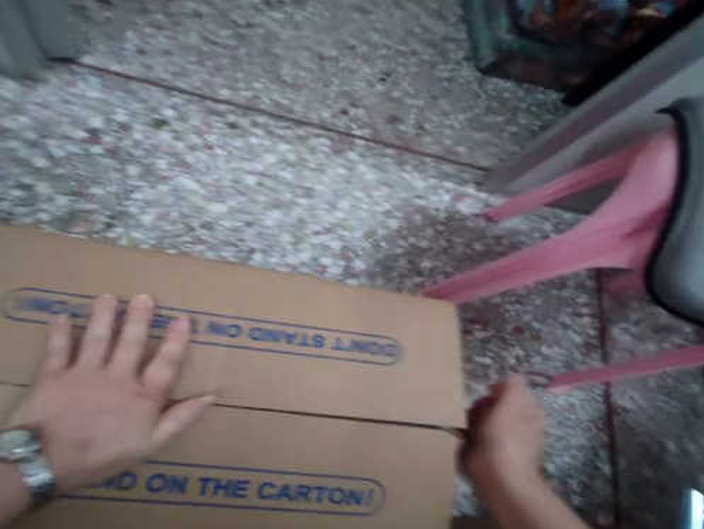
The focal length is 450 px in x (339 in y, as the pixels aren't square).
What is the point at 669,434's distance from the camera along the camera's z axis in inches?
32.36

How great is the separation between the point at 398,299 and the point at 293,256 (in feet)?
1.170

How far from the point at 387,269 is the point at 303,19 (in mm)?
721

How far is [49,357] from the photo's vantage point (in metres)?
0.290

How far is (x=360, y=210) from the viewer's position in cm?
80.2

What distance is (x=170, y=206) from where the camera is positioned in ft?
2.292

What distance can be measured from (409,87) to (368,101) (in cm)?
11.9

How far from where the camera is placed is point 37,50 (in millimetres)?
670

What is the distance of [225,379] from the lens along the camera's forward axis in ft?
1.081

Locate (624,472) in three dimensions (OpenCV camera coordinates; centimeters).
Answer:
(46.4, 47.1, 76.2)

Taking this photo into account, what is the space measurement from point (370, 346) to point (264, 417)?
112mm

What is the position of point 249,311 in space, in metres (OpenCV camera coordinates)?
(-0.085, 0.052, 0.362)

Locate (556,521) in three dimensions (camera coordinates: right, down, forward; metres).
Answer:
(0.135, 0.226, 0.291)

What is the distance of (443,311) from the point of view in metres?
0.408

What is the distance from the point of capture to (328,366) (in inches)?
14.10

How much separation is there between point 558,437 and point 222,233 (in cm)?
71.0

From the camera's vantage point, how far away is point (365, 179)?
838 millimetres

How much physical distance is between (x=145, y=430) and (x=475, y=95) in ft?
3.487

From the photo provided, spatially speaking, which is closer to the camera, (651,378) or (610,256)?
(610,256)
